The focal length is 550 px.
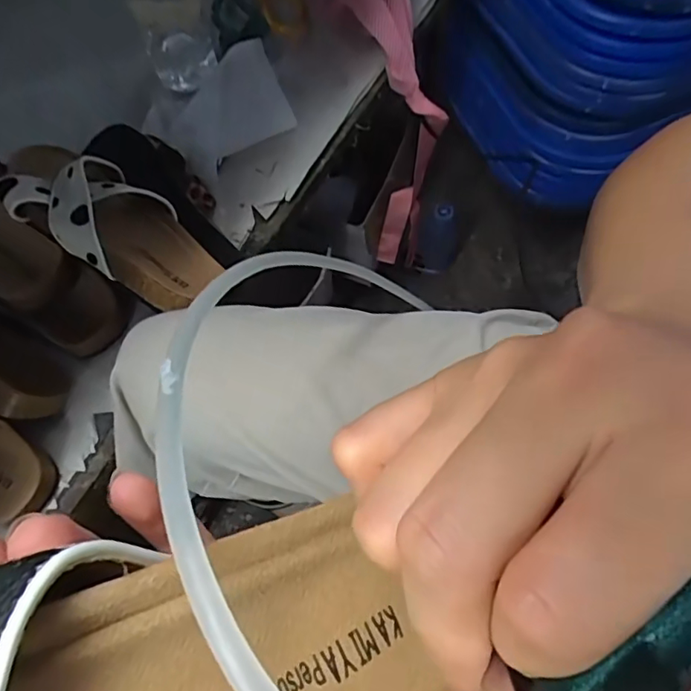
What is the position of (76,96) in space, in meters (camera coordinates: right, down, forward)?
(-0.288, -0.267, 0.589)

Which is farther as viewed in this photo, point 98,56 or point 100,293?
point 98,56

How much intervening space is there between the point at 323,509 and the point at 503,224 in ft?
3.329

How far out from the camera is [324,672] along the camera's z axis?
0.452 ft

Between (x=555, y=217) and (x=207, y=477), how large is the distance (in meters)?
0.858

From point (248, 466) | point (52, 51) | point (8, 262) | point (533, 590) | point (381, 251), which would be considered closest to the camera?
point (533, 590)

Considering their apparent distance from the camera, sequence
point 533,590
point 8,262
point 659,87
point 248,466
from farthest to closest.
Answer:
point 659,87, point 8,262, point 248,466, point 533,590

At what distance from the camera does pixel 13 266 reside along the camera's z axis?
470mm

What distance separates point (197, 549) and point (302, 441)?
0.248m

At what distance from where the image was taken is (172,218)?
0.484 metres

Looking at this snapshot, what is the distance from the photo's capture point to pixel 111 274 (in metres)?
0.435

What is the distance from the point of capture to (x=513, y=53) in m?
0.805

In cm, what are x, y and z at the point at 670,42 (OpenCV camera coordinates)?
(35.7, -33.3, 61.3)

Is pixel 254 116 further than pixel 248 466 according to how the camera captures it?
Yes

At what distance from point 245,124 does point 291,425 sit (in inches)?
14.63

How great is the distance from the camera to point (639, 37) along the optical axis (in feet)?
2.032

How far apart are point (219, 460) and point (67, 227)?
216 millimetres

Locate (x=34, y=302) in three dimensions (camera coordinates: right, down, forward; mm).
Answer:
(-264, -37, 465)

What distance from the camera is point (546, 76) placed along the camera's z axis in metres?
0.736

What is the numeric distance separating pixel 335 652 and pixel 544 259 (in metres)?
0.984

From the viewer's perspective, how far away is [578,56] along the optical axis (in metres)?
0.685

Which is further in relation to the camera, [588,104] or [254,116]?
[588,104]

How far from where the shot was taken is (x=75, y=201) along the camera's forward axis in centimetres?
43.0
